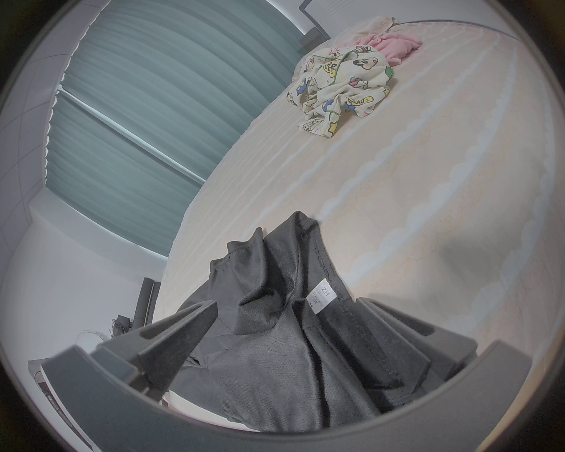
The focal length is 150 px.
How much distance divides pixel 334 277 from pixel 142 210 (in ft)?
7.669

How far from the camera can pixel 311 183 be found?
0.202 m

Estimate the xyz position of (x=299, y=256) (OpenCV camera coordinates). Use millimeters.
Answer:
(17, 31, 152)

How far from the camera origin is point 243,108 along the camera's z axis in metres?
1.184

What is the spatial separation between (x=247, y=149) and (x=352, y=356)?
0.711 metres

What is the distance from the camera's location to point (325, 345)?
0.090m

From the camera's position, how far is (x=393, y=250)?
0.328 feet

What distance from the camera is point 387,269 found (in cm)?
9.7

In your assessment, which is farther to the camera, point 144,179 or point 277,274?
point 144,179

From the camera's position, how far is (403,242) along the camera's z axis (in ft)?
0.316

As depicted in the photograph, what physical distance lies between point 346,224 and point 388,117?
0.164m

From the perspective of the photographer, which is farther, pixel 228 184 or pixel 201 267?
pixel 228 184

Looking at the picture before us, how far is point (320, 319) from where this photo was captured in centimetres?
11.0

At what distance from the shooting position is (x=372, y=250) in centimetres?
11.2

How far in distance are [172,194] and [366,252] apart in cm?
202.4

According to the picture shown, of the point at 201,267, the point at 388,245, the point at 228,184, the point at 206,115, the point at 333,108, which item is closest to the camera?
the point at 388,245

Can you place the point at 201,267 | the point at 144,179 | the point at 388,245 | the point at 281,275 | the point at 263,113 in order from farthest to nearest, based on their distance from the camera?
the point at 144,179, the point at 263,113, the point at 201,267, the point at 281,275, the point at 388,245

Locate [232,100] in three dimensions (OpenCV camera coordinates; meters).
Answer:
(-0.455, -1.142, 1.104)

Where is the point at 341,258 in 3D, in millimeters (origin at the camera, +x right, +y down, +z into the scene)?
(53, 29, 128)

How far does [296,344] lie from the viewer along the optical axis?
0.325 feet

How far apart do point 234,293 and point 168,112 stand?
1703 mm

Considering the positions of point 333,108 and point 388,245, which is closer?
point 388,245

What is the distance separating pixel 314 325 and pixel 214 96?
5.481ft
